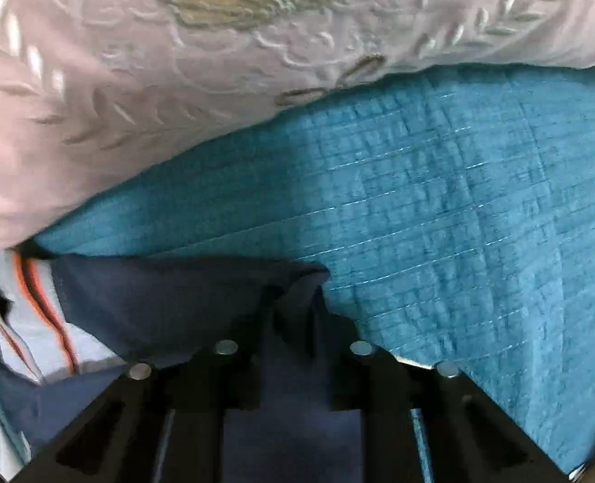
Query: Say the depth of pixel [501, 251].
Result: 113 mm
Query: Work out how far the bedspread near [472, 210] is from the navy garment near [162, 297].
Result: 161 mm
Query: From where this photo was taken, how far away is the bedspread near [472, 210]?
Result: 115 mm
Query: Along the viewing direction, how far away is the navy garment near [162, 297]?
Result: 134 mm
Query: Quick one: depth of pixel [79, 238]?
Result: 148 mm
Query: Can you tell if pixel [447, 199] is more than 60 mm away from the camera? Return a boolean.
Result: true
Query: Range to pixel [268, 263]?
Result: 127 mm
